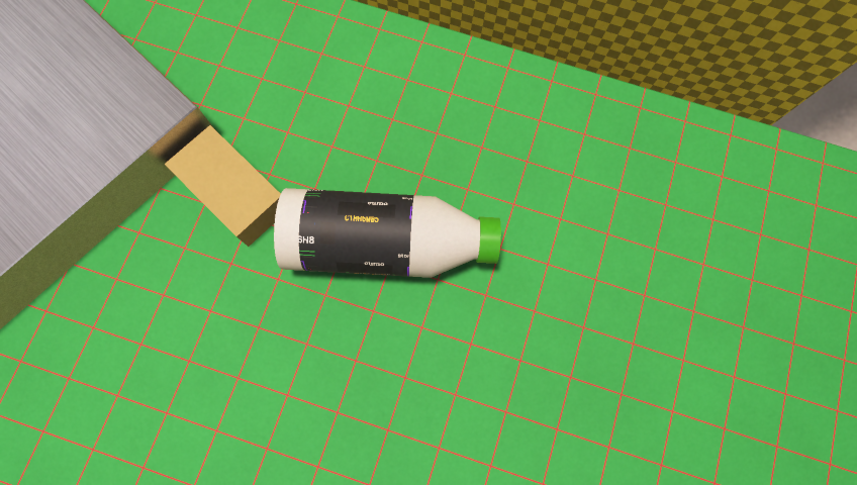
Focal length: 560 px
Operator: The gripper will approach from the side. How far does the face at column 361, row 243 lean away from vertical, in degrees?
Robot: 61 deg
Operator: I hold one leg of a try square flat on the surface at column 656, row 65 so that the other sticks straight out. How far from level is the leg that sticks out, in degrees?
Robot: 0 deg
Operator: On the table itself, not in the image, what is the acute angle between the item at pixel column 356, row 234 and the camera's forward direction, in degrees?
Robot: 89 deg
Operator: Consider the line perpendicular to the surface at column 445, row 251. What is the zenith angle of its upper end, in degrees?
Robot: 44 deg
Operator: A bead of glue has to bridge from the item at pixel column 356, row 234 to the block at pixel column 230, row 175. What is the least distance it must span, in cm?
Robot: 0.5 cm
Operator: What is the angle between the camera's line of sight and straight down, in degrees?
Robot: 15 deg
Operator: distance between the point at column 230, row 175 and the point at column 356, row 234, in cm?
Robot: 10.3 cm
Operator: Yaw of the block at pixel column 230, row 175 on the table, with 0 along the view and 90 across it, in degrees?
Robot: 50 deg
